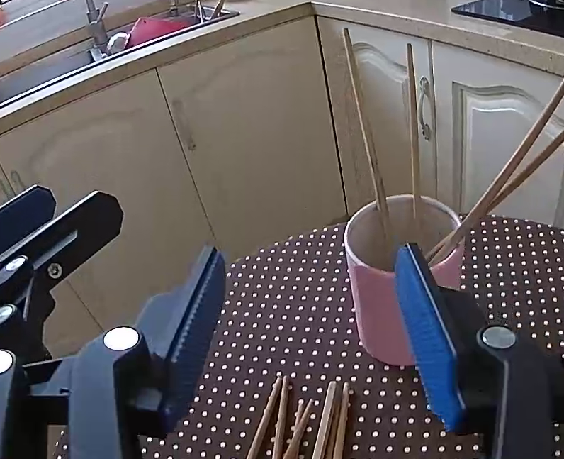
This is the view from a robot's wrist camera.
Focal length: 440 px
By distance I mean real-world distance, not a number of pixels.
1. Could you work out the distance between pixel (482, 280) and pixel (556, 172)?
39.2 cm
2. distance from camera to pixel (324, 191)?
130.4 cm
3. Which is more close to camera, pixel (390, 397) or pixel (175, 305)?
pixel (175, 305)
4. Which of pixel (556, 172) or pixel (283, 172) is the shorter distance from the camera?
pixel (556, 172)
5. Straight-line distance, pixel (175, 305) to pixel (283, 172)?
112.1 cm
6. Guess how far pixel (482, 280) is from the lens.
38.1 cm
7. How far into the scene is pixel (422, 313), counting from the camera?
9.3 cm
